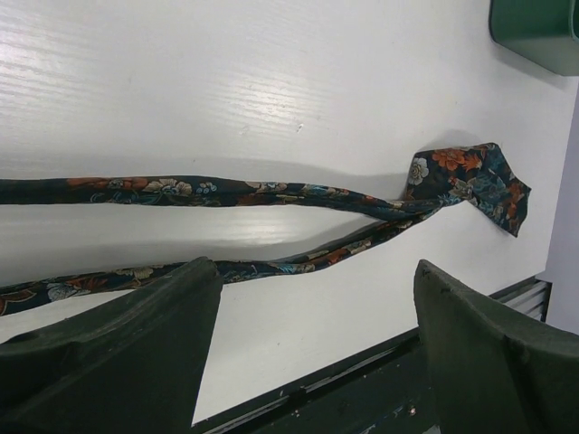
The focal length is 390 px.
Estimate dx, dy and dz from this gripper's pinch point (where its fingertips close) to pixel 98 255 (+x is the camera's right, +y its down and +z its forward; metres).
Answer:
(-0.103, 0.001, 0.053)

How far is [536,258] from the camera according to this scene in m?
0.669

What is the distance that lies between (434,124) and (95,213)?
30.9 cm

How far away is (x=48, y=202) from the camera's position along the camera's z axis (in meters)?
0.183

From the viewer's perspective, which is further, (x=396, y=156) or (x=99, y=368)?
(x=396, y=156)

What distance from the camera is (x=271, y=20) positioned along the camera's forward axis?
0.241m

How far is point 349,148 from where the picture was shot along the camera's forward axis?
30.3cm

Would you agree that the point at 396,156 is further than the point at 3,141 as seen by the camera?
Yes

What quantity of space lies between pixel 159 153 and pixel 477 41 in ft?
1.192

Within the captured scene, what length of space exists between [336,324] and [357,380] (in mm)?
77

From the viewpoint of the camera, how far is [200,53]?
0.217 meters

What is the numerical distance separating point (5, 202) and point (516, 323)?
0.634 ft

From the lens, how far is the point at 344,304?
0.331 m

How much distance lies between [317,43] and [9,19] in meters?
0.168

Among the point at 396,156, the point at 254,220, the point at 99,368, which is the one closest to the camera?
the point at 99,368

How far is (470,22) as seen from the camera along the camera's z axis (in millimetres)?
388

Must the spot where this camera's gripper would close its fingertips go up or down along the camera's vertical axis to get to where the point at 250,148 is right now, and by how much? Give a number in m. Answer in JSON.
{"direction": "up", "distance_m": 0.060}

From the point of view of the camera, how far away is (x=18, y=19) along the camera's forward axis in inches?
6.61

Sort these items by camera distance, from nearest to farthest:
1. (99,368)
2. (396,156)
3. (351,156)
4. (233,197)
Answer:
(99,368), (233,197), (351,156), (396,156)

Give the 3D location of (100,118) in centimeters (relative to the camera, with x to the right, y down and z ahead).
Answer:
(-8.7, -4.6, 19.2)

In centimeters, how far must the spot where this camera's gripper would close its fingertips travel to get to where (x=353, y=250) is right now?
16.4

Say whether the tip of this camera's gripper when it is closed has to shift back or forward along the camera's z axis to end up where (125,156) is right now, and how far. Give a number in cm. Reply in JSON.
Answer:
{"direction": "forward", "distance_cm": 5.2}

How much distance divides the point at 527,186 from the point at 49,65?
0.587 meters

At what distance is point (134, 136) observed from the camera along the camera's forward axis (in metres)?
0.203

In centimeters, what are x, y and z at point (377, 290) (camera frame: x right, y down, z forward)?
(8.3, 6.9, 36.0)

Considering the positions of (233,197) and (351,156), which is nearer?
(233,197)

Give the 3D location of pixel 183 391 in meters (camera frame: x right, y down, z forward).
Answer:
(-0.031, 0.051, 0.116)
